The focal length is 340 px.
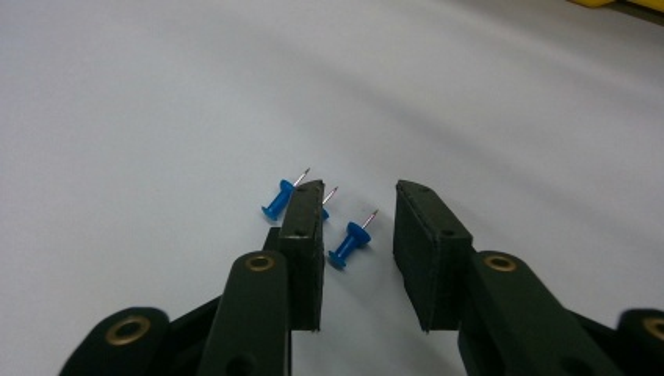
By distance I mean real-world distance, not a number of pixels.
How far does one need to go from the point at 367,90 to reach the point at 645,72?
12.6 centimetres

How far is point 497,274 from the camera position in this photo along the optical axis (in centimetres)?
6.4

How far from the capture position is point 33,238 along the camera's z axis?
116 millimetres

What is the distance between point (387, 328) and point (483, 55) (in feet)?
0.431

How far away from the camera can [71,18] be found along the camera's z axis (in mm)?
178

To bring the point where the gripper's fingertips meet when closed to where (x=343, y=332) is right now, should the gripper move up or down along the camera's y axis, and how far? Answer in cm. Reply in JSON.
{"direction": "down", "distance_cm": 3.6}

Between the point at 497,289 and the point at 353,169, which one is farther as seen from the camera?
the point at 353,169

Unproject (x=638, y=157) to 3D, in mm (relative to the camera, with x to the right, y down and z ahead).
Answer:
(117, -12, 129)

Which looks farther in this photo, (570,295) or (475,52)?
(475,52)

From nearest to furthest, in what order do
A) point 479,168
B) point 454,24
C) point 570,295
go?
point 570,295 < point 479,168 < point 454,24

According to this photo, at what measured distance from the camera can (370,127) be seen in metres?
0.138

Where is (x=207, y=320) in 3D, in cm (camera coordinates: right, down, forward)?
(-2.4, 2.5, 6.5)

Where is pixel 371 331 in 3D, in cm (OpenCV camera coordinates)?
(1.2, 4.2, 10.0)

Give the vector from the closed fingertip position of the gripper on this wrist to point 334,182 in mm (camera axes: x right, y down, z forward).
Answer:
(-8, -8, 13)

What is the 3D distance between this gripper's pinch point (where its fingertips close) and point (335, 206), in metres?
0.011

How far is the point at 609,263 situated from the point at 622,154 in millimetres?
49

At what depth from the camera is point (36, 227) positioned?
0.118 metres

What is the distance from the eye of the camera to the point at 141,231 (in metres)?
0.117

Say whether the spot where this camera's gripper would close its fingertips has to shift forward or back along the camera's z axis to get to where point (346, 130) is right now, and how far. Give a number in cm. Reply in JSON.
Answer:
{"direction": "forward", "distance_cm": 2.5}

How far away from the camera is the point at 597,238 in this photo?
0.113m

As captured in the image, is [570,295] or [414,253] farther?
[570,295]

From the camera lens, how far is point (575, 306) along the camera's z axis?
0.336 ft

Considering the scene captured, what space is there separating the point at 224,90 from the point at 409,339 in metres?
0.123

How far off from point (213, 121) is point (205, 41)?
5.3 cm

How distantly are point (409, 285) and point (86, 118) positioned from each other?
0.146 m

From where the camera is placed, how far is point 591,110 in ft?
0.464

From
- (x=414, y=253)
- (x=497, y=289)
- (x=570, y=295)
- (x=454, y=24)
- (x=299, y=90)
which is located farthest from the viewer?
(x=454, y=24)
